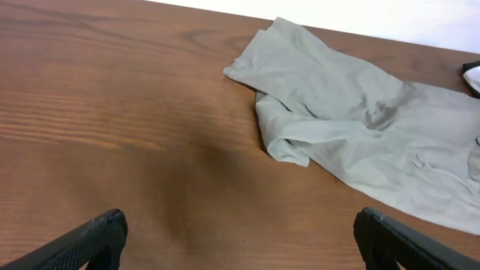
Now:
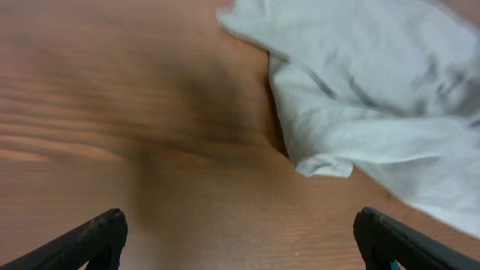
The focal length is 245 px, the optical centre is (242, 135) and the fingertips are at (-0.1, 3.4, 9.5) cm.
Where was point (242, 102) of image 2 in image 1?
[239, 120]
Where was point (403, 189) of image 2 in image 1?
[338, 169]
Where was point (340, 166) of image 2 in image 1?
[300, 158]
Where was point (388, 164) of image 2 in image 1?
[324, 151]
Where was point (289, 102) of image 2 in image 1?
[264, 114]
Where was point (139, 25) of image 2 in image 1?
[174, 74]
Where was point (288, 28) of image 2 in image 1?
[267, 76]
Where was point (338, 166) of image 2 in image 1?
[299, 158]
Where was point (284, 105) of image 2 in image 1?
[261, 117]
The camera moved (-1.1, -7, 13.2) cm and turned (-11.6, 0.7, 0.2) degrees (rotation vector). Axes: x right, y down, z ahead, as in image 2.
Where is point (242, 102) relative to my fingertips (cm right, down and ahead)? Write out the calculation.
In image 1: (239, 120)
Lens distortion: small
Without the rotation = (239, 120) rotated by (11.6, -0.7, -0.2) degrees = (236, 69)
Shift in y = 69 - 102 = -33 px
Pixels from centre = 69 - 135 = -66 px
Depth = (focal length × move down - pixels from centre × move ahead) / shift = (245 × (-7) - (-66) × 13.2) / (-33) = (-1715 - (-871.2)) / (-33) = -843.8 / (-33) = 25.6 cm
Right of the camera = (x - centre x) × depth / focal length = (242 - 242) × 25.6 / 245 = 0.0 cm
Down from the camera = (y - centre y) × depth / focal length = (102 - 135) × 25.6 / 245 = -3.4 cm
Offset = (right, down, depth) - fingertips = (0.0, -3.4, 25.6) - (-0.1, 3.4, 9.5) = (0.1, -6.8, 16.1) cm
Between the fingers? no
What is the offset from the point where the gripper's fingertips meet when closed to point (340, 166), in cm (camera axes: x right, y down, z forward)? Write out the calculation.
In image 1: (300, 158)
Lens distortion: small
Without the rotation = (300, 158) rotated by (11.6, -0.7, -0.2) degrees = (297, 108)
Shift in y = 108 - 166 = -58 px
Pixels from centre = 108 - 135 = -27 px
Depth = (focal length × move down - pixels from centre × move ahead) / shift = (245 × (-7) - (-27) × 13.2) / (-58) = (-1715 - (-356.4)) / (-58) = -1358.6 / (-58) = 23.4 cm
Right of the camera = (x - centre x) × depth / focal length = (340 - 242) × 23.4 / 245 = 9.4 cm
Down from the camera = (y - centre y) × depth / focal length = (166 - 135) × 23.4 / 245 = 3.0 cm
Offset = (right, down, depth) - fingertips = (9.4, 3.0, 23.4) - (-0.1, 3.4, 9.5) = (9.5, -0.4, 13.9) cm
Between the fingers? no
